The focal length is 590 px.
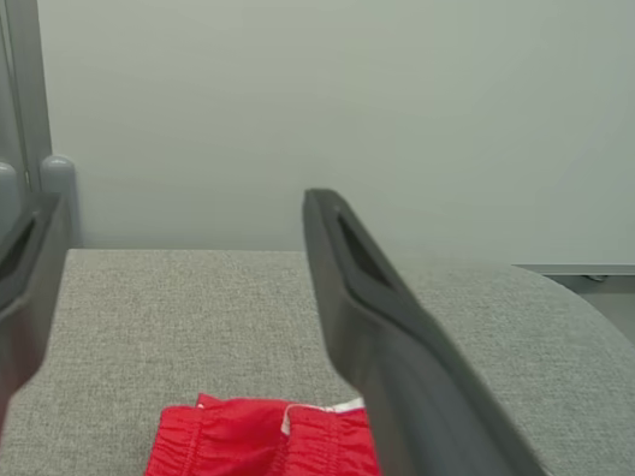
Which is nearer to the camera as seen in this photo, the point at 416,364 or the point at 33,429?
the point at 416,364

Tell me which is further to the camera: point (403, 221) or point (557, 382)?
point (403, 221)

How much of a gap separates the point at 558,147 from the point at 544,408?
427 mm

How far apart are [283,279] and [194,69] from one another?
10.68 inches

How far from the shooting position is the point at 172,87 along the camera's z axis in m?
0.557

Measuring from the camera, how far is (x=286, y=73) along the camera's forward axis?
22.69 inches

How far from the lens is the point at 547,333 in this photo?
403 millimetres

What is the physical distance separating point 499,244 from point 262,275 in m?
0.503

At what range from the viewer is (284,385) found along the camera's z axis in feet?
1.032

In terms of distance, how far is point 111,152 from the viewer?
0.592 meters

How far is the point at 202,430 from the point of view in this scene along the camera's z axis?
0.817ft

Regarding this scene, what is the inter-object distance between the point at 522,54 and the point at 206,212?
35.8cm

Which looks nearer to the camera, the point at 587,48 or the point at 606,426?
the point at 606,426

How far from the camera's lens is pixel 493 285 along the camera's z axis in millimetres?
436

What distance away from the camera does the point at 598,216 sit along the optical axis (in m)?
0.802

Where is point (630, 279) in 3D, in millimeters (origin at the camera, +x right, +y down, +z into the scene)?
(425, 52, 966)

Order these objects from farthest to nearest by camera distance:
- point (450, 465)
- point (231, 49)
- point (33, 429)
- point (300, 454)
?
point (231, 49) > point (33, 429) > point (300, 454) > point (450, 465)

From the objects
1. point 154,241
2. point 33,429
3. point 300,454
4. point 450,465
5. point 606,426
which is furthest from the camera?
point 154,241

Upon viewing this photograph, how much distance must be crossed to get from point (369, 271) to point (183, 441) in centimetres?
17.5

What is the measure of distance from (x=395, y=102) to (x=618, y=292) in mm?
501

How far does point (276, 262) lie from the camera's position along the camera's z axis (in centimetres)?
38.6

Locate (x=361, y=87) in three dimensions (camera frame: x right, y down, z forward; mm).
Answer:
(44, -150, 604)

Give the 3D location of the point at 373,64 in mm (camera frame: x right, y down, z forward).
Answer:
(54, -168, 588)
